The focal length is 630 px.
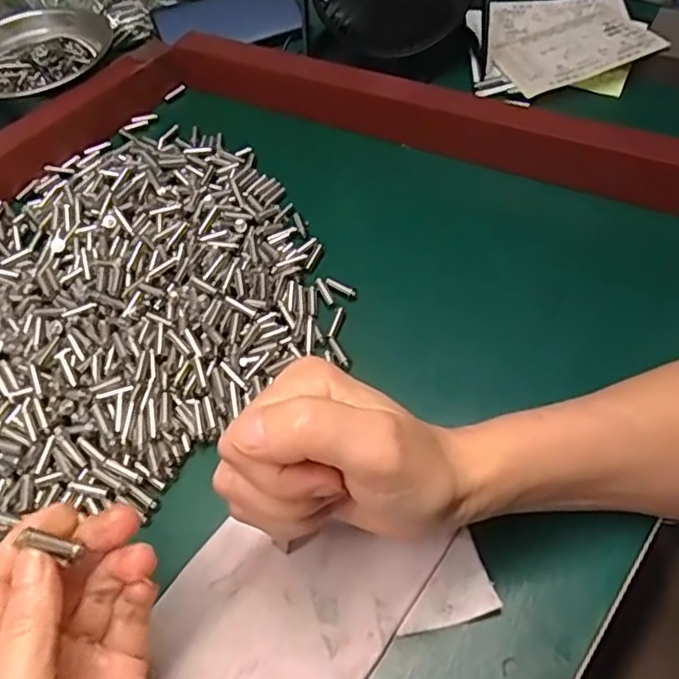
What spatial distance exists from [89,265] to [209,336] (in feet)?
0.333

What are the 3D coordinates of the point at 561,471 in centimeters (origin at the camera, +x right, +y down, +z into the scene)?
(8.3, 4.9, 24.6)

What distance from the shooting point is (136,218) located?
0.408 meters

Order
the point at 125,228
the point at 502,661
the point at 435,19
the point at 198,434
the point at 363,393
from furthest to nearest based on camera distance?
the point at 435,19
the point at 125,228
the point at 198,434
the point at 502,661
the point at 363,393

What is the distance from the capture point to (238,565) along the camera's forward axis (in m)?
0.291

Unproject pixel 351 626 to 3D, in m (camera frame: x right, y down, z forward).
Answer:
(0.004, 0.118, 0.273)

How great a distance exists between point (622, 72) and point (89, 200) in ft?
1.296

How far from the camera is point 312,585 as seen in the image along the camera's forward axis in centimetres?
28.4

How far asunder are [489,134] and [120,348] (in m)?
0.270

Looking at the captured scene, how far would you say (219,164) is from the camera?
0.447 metres

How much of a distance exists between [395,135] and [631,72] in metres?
0.180

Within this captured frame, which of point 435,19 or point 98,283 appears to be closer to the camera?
point 98,283

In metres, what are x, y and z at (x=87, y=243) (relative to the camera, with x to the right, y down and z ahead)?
(-0.162, -0.062, 0.395)

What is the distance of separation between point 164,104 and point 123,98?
0.116 feet

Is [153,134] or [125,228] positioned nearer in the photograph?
[125,228]

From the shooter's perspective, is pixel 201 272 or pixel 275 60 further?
pixel 275 60

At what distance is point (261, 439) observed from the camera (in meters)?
0.198

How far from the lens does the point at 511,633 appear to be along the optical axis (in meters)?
0.272

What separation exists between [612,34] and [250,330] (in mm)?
376

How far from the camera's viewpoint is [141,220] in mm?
408

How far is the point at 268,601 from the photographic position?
0.281 m

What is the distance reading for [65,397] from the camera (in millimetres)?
327

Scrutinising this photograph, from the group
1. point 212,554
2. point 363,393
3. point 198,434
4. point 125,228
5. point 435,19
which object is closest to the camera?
point 363,393
